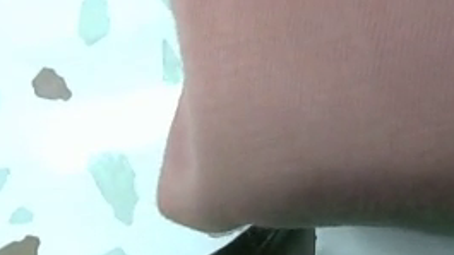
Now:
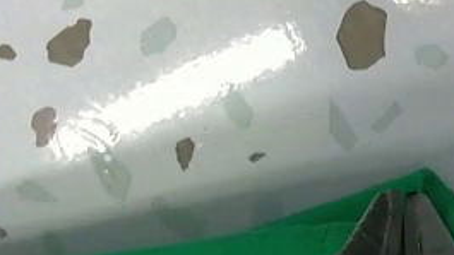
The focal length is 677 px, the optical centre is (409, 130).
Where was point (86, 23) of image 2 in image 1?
[34, 240]
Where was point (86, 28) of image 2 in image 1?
[34, 245]
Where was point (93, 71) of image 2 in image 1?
out of view
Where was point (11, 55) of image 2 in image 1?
out of view
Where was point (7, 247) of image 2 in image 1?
out of view
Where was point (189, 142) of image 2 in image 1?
out of view
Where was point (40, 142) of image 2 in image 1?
out of view
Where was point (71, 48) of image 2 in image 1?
out of view
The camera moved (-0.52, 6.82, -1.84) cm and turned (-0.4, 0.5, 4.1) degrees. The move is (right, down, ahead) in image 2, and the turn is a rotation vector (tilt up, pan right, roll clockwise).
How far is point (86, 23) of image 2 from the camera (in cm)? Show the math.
In image 1: (34, 240)
Lens distortion: small
Without the rotation = (34, 240) rotated by (0.4, -0.5, -4.1) degrees = (35, 263)
Disparity in y = 263 − 23 = 240 px
Pixels from centre = 263 − 130 = 133 px
Depth = (focal length × move down − pixels from centre × move ahead) / disparity = (677 × 6.82 − 133 × (-1.84)) / 240 = (4617.14 − (-244.72)) / 240 = 4861.86 / 240 = 20.3 cm
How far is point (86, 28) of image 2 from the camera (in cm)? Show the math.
In image 1: (34, 245)
Lens distortion: too large to triangulate
Depth ≈ 20.1 cm
